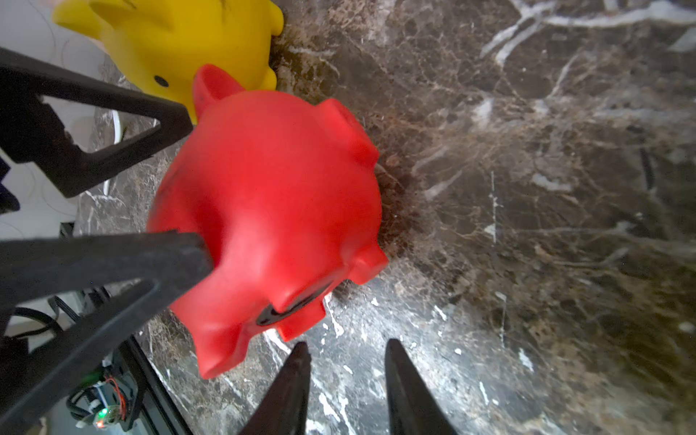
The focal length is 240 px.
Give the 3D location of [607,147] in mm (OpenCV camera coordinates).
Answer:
(115, -28, 107)

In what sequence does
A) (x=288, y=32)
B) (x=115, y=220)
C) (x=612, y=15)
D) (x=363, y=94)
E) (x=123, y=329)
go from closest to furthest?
(x=123, y=329) → (x=612, y=15) → (x=363, y=94) → (x=288, y=32) → (x=115, y=220)

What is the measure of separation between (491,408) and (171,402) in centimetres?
32.5

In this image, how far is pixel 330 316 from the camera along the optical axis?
0.568 ft

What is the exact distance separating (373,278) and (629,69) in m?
0.152

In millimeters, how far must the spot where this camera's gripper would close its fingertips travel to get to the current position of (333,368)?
90

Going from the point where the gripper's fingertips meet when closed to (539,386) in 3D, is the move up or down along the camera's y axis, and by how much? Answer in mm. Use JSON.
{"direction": "down", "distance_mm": 25}

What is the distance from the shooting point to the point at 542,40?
12.0cm

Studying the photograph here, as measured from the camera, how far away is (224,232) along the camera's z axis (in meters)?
0.080

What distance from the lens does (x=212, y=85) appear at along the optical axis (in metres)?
0.113

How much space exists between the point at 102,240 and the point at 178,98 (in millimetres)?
137

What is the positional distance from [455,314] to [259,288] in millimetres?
108

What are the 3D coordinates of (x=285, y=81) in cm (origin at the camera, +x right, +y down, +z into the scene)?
(-5.0, -10.5, 20.2)

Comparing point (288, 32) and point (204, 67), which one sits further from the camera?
point (288, 32)

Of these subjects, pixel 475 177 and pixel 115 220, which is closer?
pixel 475 177

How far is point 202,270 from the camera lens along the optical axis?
7.7cm

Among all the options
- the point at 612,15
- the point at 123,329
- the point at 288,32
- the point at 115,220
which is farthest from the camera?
the point at 115,220

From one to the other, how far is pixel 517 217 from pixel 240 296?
130mm

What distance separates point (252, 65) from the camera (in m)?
0.175

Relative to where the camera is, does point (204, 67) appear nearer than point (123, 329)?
No

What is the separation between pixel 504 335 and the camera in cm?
12.3

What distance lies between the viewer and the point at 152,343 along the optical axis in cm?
29.5

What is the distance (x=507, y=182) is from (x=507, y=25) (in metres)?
0.077

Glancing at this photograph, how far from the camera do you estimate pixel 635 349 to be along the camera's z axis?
101 mm

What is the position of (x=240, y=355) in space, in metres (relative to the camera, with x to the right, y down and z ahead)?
(-0.044, 0.054, 0.102)

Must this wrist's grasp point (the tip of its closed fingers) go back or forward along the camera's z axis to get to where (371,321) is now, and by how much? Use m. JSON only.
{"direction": "forward", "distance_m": 0.063}

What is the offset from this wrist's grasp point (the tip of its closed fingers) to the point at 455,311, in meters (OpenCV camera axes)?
(0.059, -0.002, 0.039)
